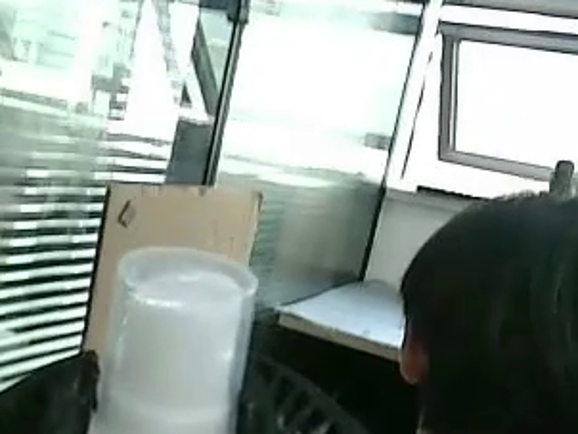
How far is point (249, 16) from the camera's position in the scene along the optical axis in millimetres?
1311

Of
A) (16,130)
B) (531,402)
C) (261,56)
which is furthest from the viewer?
(261,56)

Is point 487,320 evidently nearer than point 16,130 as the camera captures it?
Yes

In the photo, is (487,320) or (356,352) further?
(356,352)

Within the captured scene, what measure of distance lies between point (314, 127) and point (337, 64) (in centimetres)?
12.9

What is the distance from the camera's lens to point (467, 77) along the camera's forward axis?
2179 millimetres

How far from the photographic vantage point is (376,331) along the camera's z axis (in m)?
1.659

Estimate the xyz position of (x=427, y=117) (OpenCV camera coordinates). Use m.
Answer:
(0.340, -0.245, 2.213)

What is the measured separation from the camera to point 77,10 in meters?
0.988

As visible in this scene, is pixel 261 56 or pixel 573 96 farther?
pixel 573 96

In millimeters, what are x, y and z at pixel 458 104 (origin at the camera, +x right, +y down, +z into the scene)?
(407, -273, 2181)

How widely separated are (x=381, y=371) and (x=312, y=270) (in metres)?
0.243

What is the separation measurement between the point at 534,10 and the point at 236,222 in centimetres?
111.6

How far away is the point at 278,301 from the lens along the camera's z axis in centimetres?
164.0

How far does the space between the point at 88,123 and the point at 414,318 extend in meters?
0.597

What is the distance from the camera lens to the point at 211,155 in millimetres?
1315

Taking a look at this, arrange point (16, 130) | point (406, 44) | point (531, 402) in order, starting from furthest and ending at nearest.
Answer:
point (406, 44) → point (16, 130) → point (531, 402)

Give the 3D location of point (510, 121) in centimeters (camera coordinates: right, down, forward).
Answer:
(52.4, -22.7, 216.4)

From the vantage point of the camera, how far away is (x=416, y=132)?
2226 mm

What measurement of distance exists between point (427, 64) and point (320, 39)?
0.678m

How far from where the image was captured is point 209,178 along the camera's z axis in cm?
132.1

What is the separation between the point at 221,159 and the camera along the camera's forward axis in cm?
132.7

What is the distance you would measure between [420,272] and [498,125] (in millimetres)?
1655
